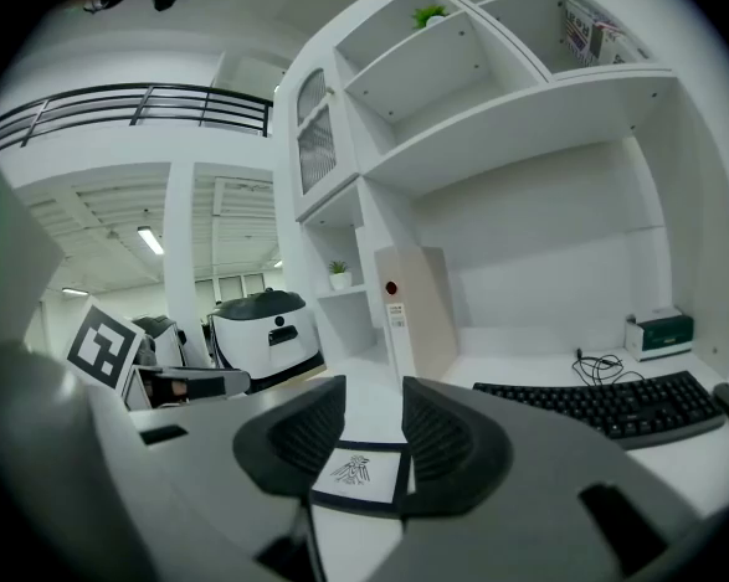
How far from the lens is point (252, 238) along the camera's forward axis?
3.725 m

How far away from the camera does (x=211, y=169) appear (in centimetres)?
133.2

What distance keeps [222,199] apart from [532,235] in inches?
126.13

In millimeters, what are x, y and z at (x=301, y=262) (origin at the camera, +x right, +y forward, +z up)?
(-471, 1350, 211)

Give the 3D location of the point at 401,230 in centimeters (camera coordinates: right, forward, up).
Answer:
(9.8, 47.5, 16.1)

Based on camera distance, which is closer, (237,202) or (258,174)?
(258,174)

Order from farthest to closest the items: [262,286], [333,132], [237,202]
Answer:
[262,286] → [237,202] → [333,132]

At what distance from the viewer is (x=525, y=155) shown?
308mm

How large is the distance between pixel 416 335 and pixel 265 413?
32.8cm

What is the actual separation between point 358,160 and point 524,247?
1.599 ft

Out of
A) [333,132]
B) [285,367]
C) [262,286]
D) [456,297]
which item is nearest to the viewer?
[333,132]

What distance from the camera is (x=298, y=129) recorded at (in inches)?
20.63

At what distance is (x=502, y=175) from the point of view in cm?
40.0

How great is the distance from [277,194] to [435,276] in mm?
1752

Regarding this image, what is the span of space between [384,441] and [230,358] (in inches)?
35.23

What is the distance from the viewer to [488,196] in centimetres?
44.3

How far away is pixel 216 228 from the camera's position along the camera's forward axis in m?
2.746

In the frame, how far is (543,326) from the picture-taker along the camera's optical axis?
1.154 ft

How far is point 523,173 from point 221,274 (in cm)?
658.2

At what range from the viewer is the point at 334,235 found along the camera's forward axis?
2.152 feet

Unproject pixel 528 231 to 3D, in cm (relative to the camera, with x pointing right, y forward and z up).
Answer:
(43.9, 38.9, 15.9)

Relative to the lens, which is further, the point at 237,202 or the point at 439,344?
the point at 237,202

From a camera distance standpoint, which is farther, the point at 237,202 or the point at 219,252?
the point at 219,252
